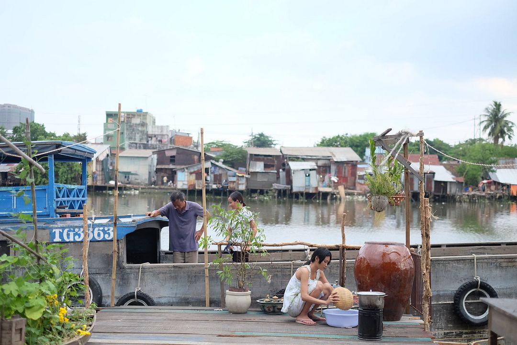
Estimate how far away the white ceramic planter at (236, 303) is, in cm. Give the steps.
Edge pixels: (225, 301), (251, 301)
Real size ≈ 31.3 cm
Size in the image = 251 - 225 = 26 px
Focal length ≈ 530 px
Distance = focal length * real size / size in the image = 530 * 31.3 / 26 = 638.0 cm
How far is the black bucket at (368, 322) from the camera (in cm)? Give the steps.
Edge pixels: (370, 309), (370, 340)
Real size ≈ 30.7 cm
Size in the image = 340 - 309 = 31 px
Distance = focal length * real size / size in the image = 530 * 30.7 / 31 = 524.9 cm
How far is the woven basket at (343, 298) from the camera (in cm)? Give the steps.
Edge pixels: (342, 286), (342, 310)
Real size ≈ 25.2 cm
Size in the image = 310 - 286 = 24 px
Distance = focal length * real size / size in the image = 530 * 25.2 / 24 = 556.5 cm
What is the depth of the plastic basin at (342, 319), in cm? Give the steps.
Edge pixels: (322, 312), (358, 314)
Real size ≈ 38.3 cm
Size in the image = sqrt((358 - 322)^2 + (314 - 312)^2) = 36 px
Distance = focal length * real size / size in the image = 530 * 38.3 / 36 = 563.9 cm
